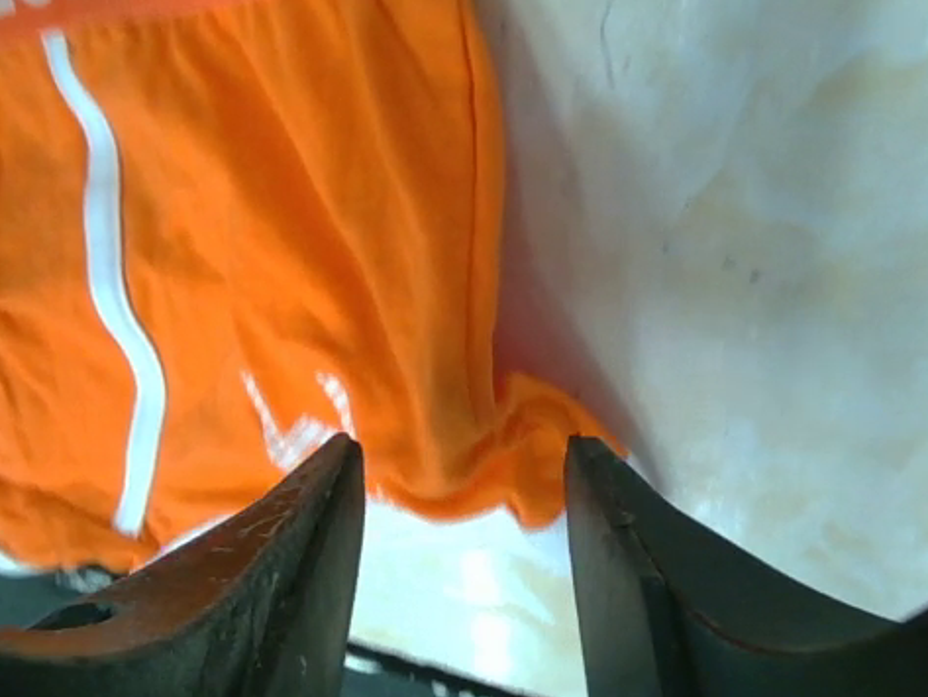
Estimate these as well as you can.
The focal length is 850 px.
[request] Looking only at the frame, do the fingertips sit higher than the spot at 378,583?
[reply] Yes.
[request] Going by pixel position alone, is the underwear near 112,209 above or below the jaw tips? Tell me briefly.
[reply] The underwear near 112,209 appears above the jaw tips in the frame.
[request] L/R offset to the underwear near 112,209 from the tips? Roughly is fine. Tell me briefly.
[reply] 91 mm to the left, approximately.
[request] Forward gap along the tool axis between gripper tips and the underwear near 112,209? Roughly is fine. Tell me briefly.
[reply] Estimated 81 mm.
